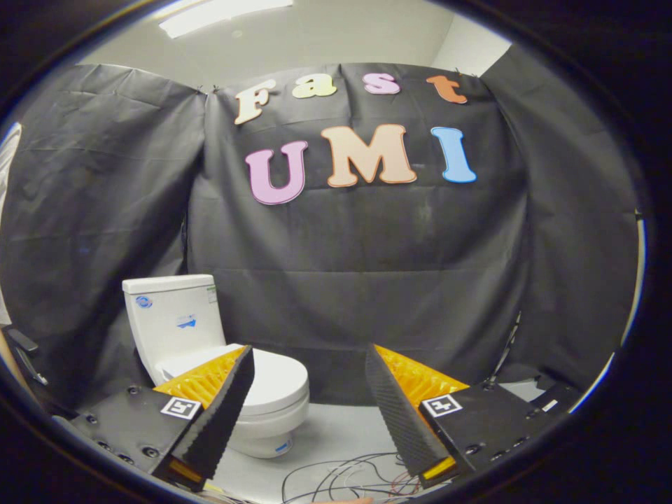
Prompt: What distance separates the floor near (344, 427) from the camera?
Options: 386 mm | 640 mm | 1060 mm | 1756 mm
Response: 640 mm

Prompt: Distance of the floor near (344, 427) relative to point (341, 105)?
Options: 1559 mm | 3371 mm
Response: 1559 mm

Prompt: What depth does the camera see point (202, 202) at?
Options: 245 mm | 486 mm | 967 mm | 1924 mm
Response: 967 mm

Prompt: Point (341, 105) — depth?
Options: 3466 mm | 839 mm | 1705 mm
Response: 839 mm

